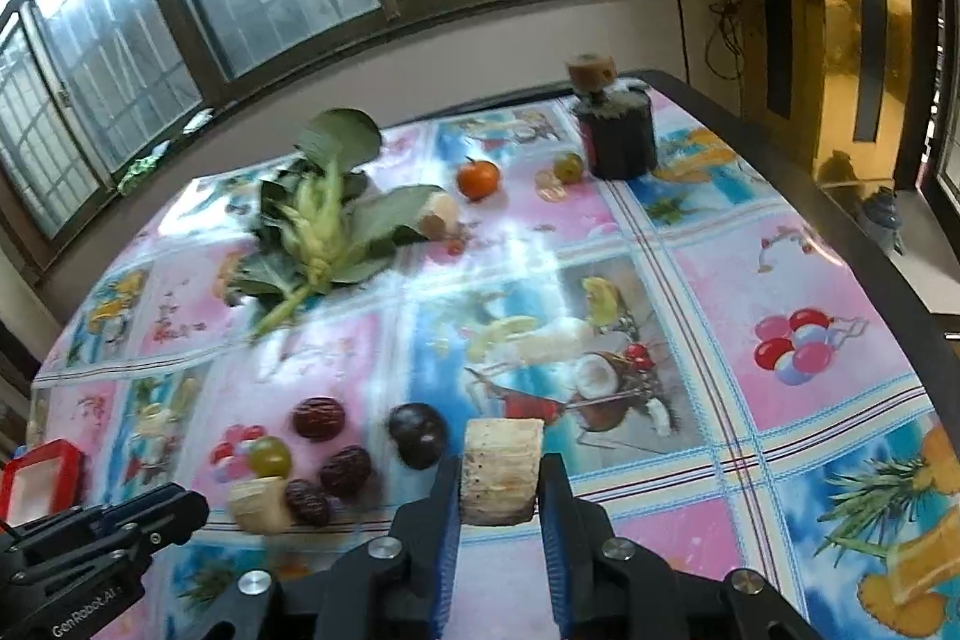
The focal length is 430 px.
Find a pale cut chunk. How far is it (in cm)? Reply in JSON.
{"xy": [502, 470], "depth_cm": 10.2}
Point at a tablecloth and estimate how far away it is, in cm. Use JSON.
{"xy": [814, 446], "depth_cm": 12.7}
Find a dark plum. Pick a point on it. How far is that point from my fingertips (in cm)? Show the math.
Where the fingertips would meet: at (500, 479), depth ≈ 12.9 cm
Dark plum: at (417, 435), depth ≈ 15.8 cm
Ahead = object depth − fingertip depth = 15.8 − 12.9 = 2.9 cm
Right of the fingertips ≈ -3.1 cm
Down from the fingertips ≈ -0.9 cm
Straight-line distance = √(ahead² + right² + down²) = √(2.9² + (-3.1)² + (-0.9)²) = 4.3 cm
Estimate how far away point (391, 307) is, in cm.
24.0
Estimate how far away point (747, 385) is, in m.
0.152
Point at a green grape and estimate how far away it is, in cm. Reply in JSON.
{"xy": [270, 455], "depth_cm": 17.3}
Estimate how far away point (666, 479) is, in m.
0.140
